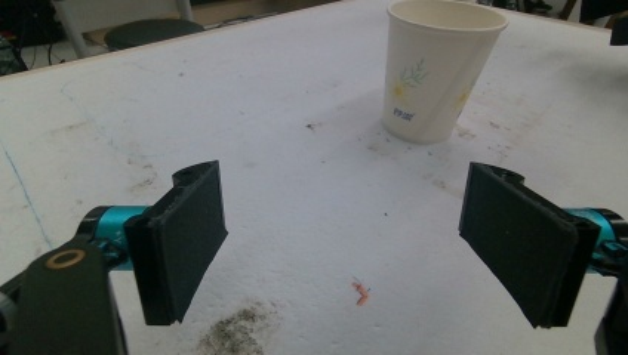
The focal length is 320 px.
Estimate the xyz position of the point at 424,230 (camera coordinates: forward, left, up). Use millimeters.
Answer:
(173, -59, -28)

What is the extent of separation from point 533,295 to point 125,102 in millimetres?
305

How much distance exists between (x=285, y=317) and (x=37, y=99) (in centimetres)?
29.0

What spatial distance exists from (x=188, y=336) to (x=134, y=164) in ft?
0.42

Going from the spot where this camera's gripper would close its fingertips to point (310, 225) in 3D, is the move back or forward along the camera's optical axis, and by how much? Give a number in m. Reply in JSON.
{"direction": "forward", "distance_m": 0.060}

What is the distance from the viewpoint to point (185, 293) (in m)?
0.08

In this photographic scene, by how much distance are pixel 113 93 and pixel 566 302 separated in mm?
334

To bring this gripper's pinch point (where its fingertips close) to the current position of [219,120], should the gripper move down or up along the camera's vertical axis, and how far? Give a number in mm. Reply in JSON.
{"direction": "up", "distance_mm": 53}

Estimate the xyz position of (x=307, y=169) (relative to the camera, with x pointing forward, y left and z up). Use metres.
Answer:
(0.210, 0.004, 0.005)

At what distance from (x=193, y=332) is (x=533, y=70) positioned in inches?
16.28

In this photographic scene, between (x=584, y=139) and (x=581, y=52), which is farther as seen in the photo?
(x=581, y=52)

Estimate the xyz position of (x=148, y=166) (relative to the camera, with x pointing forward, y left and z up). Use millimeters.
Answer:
(208, 107, 7)

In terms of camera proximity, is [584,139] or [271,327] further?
[584,139]

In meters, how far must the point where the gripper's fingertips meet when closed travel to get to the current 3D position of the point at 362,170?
0.10

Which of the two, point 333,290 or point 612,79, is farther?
point 612,79

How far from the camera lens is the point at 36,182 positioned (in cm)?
19.3

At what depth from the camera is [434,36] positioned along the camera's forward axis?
18.1cm

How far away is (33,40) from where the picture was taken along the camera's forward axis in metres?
1.51

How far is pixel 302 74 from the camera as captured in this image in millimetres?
326

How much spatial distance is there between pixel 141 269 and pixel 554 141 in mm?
286

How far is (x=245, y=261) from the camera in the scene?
155 mm

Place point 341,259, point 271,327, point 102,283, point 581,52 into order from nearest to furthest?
point 102,283 < point 271,327 < point 341,259 < point 581,52

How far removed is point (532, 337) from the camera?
0.13 metres

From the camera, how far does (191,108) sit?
0.27 meters

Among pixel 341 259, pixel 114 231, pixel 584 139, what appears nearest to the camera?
pixel 114 231

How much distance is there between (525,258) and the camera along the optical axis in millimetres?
77

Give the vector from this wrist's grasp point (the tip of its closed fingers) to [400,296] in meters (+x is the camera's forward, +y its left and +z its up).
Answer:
(0.029, -0.029, -0.046)
